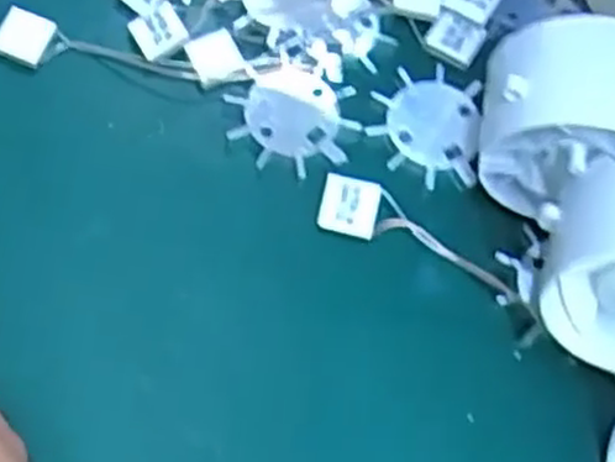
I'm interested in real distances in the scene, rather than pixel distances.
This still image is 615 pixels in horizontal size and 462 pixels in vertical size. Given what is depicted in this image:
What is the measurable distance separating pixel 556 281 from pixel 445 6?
0.345 ft

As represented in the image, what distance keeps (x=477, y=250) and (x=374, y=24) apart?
0.08 metres

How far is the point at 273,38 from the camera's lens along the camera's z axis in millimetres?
277

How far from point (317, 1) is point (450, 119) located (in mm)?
55

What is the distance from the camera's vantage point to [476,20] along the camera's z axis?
292 millimetres

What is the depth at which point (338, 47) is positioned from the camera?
283mm

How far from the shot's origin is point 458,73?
28.5cm

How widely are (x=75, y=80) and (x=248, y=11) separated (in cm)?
5.9

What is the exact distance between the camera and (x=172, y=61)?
273mm

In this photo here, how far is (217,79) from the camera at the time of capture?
27.3 cm

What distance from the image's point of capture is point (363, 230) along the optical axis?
263mm

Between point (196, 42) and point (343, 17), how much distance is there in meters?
0.05

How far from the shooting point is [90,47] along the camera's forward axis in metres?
0.27

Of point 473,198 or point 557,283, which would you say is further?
point 473,198

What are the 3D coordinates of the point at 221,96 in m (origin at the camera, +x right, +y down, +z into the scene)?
(-0.027, -0.042, 0.273)

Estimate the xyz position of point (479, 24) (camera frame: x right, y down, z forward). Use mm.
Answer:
(55, -67, 292)

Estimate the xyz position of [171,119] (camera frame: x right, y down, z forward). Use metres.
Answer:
(-0.042, -0.035, 0.272)

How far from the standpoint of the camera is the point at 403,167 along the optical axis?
0.27 m

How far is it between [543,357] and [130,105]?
142mm

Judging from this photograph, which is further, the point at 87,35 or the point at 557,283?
the point at 87,35
